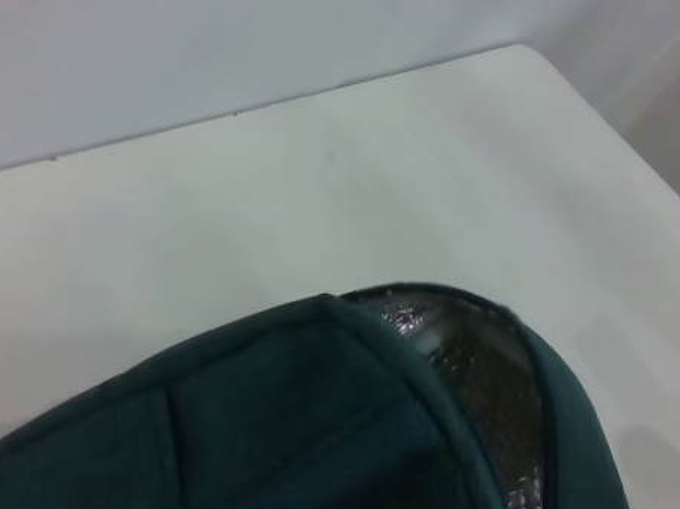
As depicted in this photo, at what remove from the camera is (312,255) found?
1.705 feet

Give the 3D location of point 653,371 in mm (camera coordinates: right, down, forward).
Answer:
(209, 79, 627)

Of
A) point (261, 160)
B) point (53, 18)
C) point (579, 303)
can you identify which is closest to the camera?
point (53, 18)

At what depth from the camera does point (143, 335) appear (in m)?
0.42

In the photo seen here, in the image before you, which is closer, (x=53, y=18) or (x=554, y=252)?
(x=53, y=18)

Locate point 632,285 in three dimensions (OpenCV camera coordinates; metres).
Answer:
(0.211, 0.023, 0.680)

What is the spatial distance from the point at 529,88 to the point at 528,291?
24.5cm

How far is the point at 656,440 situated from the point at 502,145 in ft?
0.81

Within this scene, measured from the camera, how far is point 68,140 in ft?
1.50

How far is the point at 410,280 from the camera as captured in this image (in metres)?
0.55

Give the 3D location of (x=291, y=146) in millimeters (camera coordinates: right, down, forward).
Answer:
(-30, -67, 569)

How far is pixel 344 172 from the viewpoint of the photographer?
0.58m

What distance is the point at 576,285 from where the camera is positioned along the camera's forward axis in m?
0.64

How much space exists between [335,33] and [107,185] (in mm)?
177

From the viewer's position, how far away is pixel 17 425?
36.5 centimetres

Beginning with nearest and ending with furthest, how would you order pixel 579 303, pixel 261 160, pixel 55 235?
pixel 55 235 < pixel 261 160 < pixel 579 303

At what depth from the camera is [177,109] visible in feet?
1.65

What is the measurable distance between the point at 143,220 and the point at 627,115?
51.33 inches

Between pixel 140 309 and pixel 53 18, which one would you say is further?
pixel 140 309

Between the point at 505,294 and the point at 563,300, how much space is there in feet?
0.17

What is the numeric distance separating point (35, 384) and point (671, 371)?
43.7 cm

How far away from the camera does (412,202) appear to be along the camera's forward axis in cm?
60.1

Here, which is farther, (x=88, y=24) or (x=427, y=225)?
(x=427, y=225)
